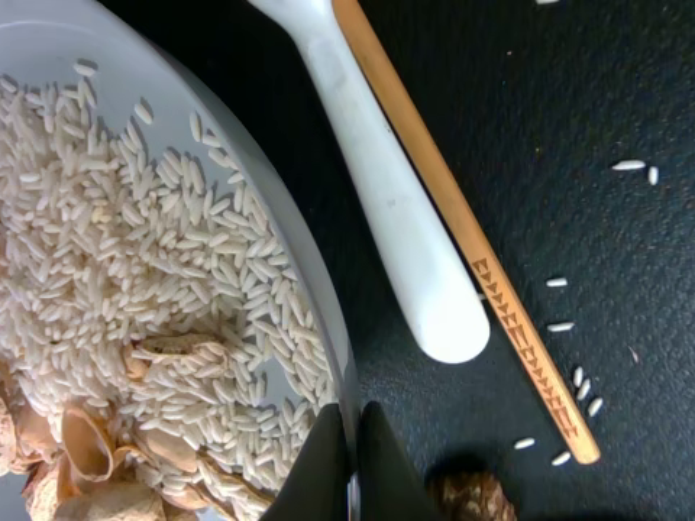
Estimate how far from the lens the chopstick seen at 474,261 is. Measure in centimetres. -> 12.7 centimetres from the camera.
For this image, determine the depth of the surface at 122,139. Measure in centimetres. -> Close to 12.3 centimetres.
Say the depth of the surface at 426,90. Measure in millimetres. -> Looks like 121 millimetres.
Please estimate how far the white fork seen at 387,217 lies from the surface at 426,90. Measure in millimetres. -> Looks like 34 millimetres.
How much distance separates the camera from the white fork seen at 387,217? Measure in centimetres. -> Somewhere near 12.5 centimetres.
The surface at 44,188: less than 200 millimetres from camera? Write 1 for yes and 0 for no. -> 1
